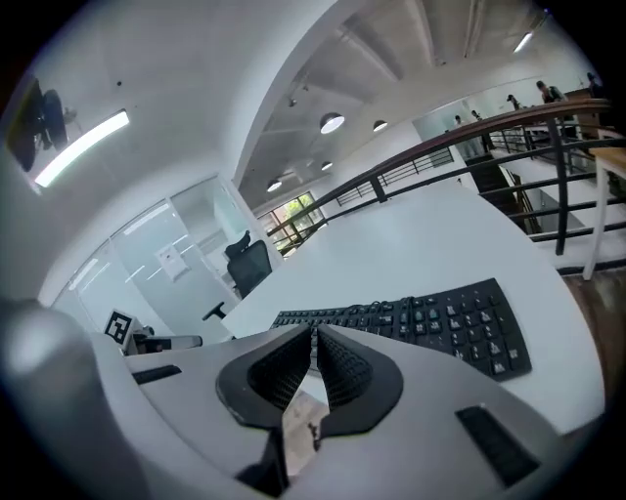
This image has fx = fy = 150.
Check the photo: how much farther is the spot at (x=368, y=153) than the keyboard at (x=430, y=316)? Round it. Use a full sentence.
Relative to the keyboard at (x=430, y=316), the spot at (x=368, y=153) is further back by 4.7 meters.

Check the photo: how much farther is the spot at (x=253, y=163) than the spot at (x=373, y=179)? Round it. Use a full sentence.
Relative to the spot at (x=373, y=179), the spot at (x=253, y=163) is further back by 2.7 meters.

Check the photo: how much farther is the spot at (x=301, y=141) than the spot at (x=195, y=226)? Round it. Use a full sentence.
Relative to the spot at (x=195, y=226), the spot at (x=301, y=141) is further back by 2.2 meters.

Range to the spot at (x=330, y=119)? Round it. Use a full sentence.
The range from the camera to the spot at (x=330, y=119) is 2.0 meters.

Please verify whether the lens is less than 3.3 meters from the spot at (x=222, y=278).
Yes.

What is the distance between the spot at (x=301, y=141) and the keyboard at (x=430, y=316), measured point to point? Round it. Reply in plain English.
Straight-line distance, the spot at (x=301, y=141) to the keyboard at (x=430, y=316): 5.3 meters.

